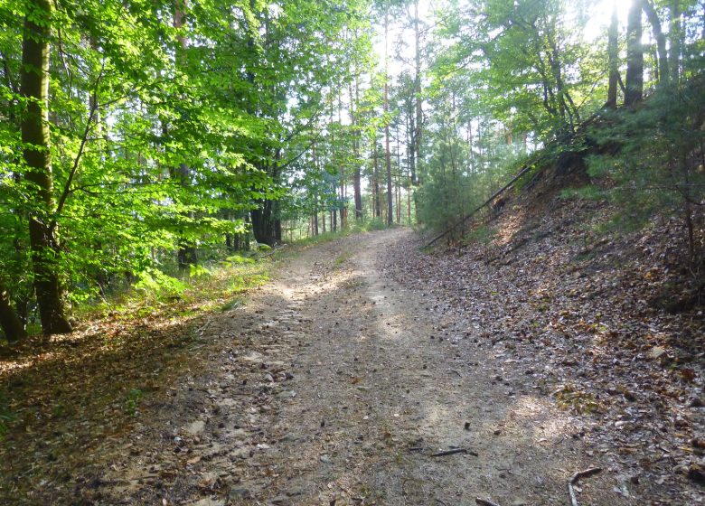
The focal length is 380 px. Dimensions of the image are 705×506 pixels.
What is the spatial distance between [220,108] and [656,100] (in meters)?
6.52

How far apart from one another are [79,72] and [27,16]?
318 cm

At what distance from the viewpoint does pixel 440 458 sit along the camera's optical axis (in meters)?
3.60

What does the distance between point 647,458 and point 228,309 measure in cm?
802

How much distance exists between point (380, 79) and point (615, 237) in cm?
908

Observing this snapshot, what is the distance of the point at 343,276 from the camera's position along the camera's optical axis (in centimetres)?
1320

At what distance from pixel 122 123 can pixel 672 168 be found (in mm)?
8871

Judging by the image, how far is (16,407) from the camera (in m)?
4.82

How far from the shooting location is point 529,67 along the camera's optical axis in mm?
11680

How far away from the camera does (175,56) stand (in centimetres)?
665

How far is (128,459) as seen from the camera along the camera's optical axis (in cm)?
370

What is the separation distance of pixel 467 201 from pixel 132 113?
11640 millimetres

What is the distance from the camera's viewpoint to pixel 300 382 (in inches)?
217

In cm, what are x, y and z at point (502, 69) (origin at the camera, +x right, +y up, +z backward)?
(475, 580, -1191)

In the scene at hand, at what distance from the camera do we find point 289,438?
4145mm

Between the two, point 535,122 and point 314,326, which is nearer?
point 314,326

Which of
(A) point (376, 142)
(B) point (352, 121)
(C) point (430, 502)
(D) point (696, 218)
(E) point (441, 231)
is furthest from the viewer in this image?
(A) point (376, 142)

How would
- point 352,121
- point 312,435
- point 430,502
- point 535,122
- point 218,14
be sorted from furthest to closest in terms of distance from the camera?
1. point 352,121
2. point 535,122
3. point 218,14
4. point 312,435
5. point 430,502

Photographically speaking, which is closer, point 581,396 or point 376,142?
point 581,396

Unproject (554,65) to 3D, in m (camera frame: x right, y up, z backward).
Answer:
(5.98, 5.56, -11.19)

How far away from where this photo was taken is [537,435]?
386 cm

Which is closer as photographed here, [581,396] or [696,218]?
[581,396]

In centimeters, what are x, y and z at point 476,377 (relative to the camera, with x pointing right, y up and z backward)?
(176, -176, -536)
